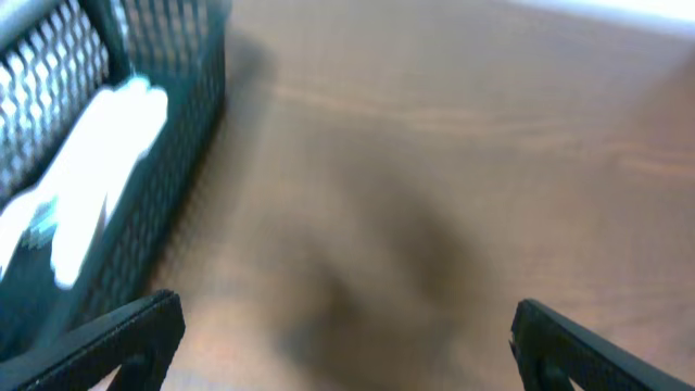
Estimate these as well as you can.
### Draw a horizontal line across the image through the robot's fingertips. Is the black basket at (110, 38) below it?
No.

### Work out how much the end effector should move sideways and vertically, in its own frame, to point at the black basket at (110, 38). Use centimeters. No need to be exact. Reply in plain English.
To line the gripper up with the black basket at (110, 38) in its own frame, it should move 21 cm left and 7 cm up.

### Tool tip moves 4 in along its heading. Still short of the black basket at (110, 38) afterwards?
Yes

